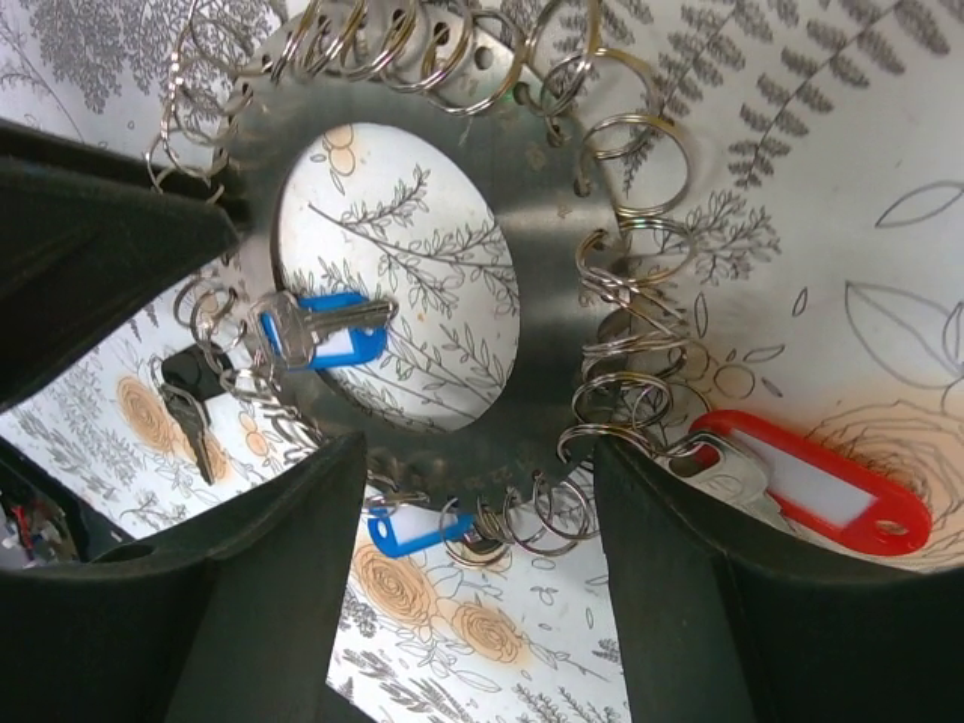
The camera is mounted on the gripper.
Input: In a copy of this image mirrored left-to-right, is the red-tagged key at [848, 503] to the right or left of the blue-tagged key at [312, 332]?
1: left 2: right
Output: 1
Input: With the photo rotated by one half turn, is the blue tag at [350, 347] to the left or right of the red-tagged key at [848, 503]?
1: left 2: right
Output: 2
